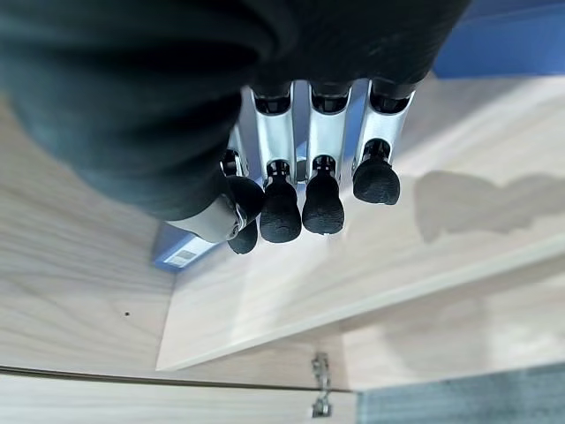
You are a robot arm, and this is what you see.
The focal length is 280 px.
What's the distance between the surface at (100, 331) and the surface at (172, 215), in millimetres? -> ~256 millimetres.
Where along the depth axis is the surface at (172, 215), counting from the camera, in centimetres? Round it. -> ~8 centimetres.
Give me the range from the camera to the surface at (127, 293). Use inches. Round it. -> ~12 inches.
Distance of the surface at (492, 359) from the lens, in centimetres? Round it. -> ~44 centimetres.
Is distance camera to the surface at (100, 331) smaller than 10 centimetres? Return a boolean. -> False
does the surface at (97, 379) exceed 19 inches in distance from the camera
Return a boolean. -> False
